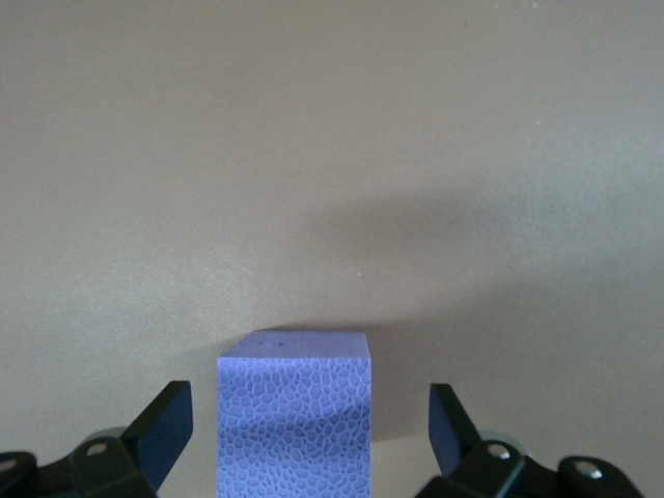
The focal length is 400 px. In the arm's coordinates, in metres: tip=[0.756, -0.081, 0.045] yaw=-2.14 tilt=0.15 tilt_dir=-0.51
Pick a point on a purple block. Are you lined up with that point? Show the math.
Purple block: pixel (294, 388)
Where the gripper would land: (310, 405)
Offset right in the picture: about -0.005 m
Offset up in the picture: about 0.010 m
Picture right, in the arm's axes = (cos(yaw), sin(yaw)) = (cos(-2.14), sin(-2.14)) = (-0.539, -0.842)
Picture up, in the arm's axes = (-sin(yaw), cos(yaw)) = (0.842, -0.539)
Move = offset right * picture right + offset up * picture up = -0.005 * (-0.539, -0.842) + 0.010 * (0.842, -0.539) = (0.011, -0.001) m
Goal = tip + move = (0.756, -0.081) + (0.011, -0.001) = (0.767, -0.082) m
Length of the move = sqrt(0.011^2 + (-0.001)^2) = 0.011 m
Lined up (within 0.02 m)? 0.011 < 0.02, so yes
